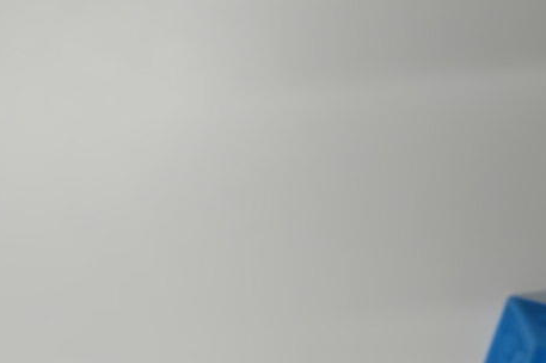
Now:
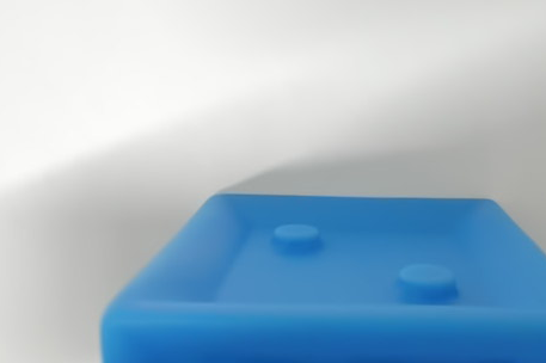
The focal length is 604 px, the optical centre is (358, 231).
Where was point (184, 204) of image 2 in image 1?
[501, 298]
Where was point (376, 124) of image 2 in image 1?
out of view
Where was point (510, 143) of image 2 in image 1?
out of view
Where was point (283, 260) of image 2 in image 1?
out of view
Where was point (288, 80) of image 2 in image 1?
out of view
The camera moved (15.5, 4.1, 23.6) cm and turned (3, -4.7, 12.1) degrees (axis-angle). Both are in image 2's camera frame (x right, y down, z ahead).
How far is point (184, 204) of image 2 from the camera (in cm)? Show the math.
In image 1: (501, 298)
Lens distortion: small
With the camera's turn undone = (501, 298) rotated by (-3, 4.7, -12.1) degrees = (570, 294)
Shift in x = 570 - 184 = 386 px
Pixels from centre = 570 - 358 = 212 px
Depth = (focal length · move right - pixels from centre · move ahead) / shift = (604 · 15.5 - 212 · 23.6) / 386 = (9362 - 5003.2) / 386 = 4358.8 / 386 = 11.3 cm
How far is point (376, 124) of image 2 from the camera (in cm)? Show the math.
In image 1: out of view, so can't triangulate
Depth by eye ≈ 11.0 cm
